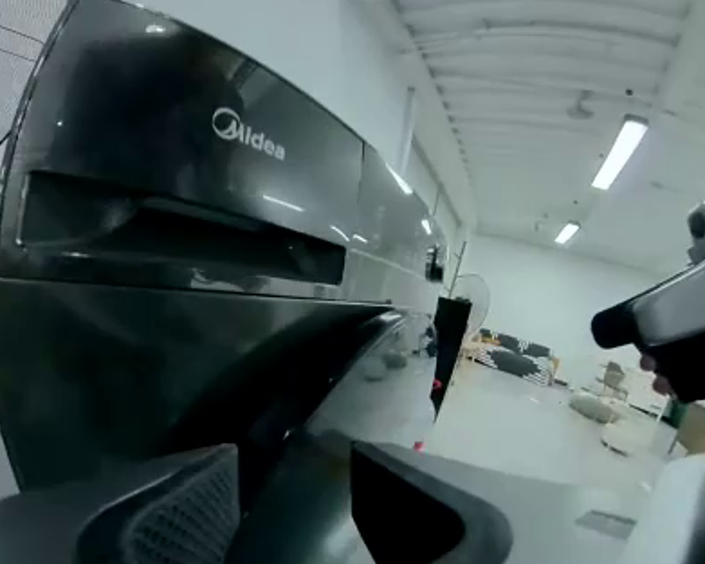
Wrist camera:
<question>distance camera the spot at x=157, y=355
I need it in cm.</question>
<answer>I'd say 10.1 cm.</answer>
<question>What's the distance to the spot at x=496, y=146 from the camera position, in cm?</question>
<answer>The spot at x=496, y=146 sits about 296.8 cm away.</answer>
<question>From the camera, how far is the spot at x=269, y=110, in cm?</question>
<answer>I'd say 13.3 cm.</answer>
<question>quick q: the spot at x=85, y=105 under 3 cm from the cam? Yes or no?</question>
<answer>no</answer>
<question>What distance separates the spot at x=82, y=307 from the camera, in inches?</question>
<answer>It's 2.9 in away.</answer>
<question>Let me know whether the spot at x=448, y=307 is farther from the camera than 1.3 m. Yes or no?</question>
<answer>yes</answer>
